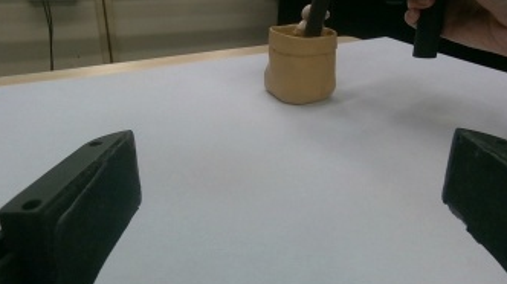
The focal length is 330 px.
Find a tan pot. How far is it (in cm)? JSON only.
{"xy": [300, 72], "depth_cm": 35.7}
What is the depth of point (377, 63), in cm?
53.8
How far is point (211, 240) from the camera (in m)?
0.202
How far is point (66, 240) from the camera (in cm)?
6.3
